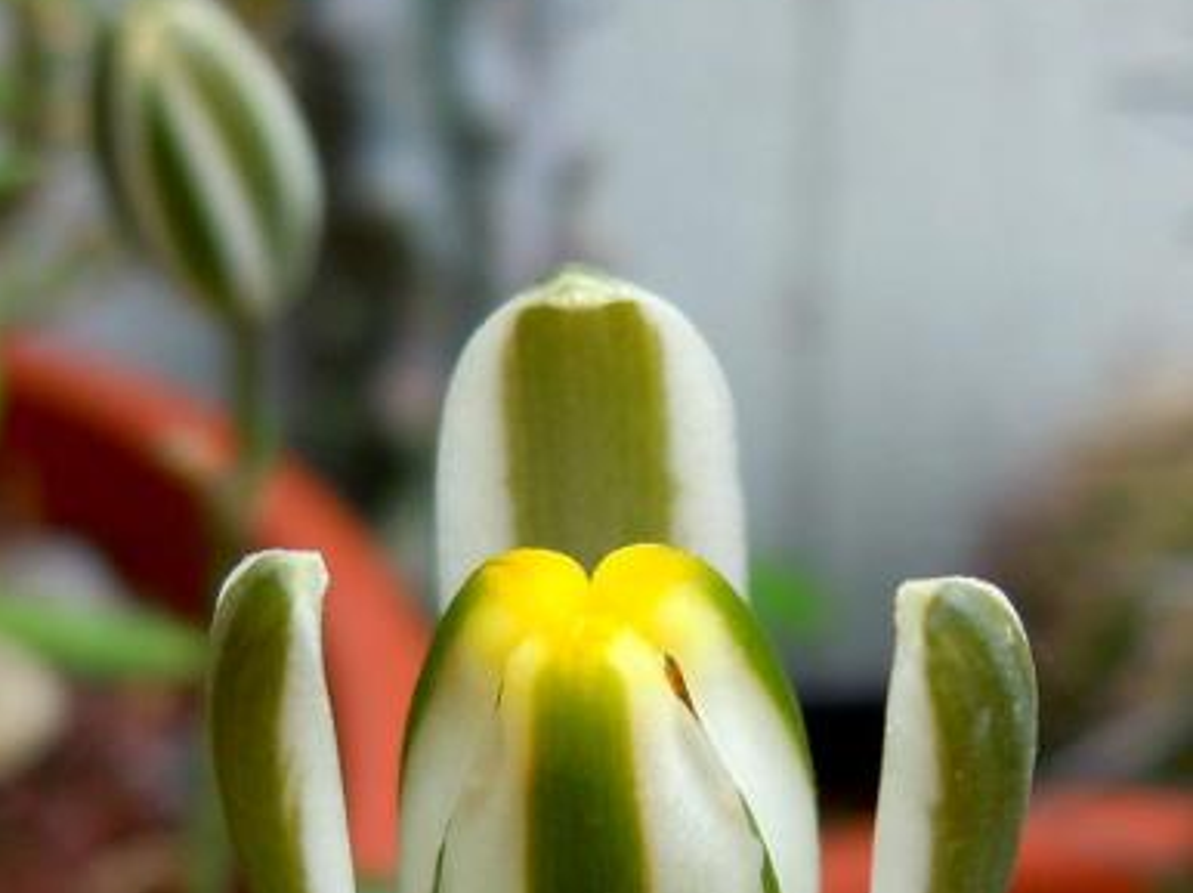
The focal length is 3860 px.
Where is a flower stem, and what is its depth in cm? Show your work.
Location: (248, 443)
Edge pixels: (230, 563), (258, 329)
Apparent size = √((258 − 230)² + (563 − 329)²) = 236 px
True size ≈ 1.2 cm
Distance = focal length × true size / apparent size = 3860 × 1.2 / 236 = 19.6 cm
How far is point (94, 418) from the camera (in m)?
0.29
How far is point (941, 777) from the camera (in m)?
0.13
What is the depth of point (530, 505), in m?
0.14
